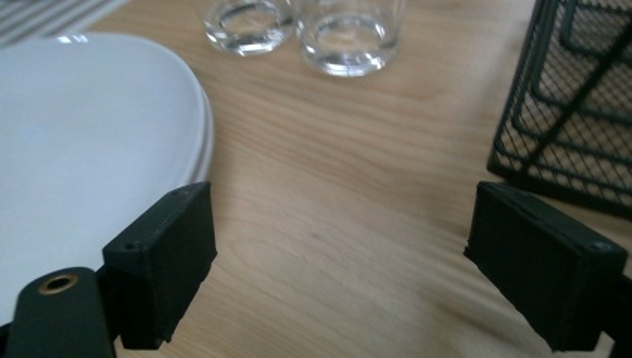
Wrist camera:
What's the depth of point <185, 81> in this frame, in meters? Tell me briefly.
Answer:
Roughly 0.169 meters from the viewpoint.
What distance is point <40, 227> from the camera at, in meters? Tell me briefly.
Answer:
It's roughly 0.149 meters from the lens.
Which is the more faraway one, point <233, 223> or point <266, 52>? Tell me briefly.
Answer:
Probably point <266, 52>.
Can you estimate how far point <233, 223> is from point <42, 272>, in meters? Tell me briefly.
Answer:
It's about 0.081 meters.
